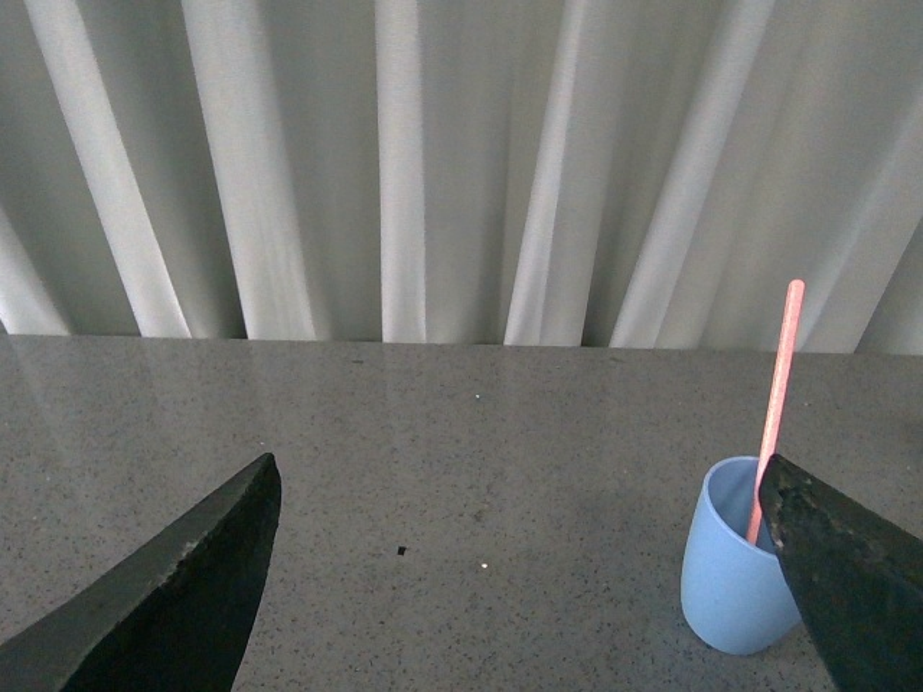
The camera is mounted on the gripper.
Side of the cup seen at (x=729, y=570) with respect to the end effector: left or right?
Right
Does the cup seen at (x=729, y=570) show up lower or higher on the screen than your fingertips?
Lower
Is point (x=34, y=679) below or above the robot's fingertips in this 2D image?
Below
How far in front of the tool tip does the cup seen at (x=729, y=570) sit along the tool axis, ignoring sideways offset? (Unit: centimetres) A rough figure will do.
Roughly 13 cm
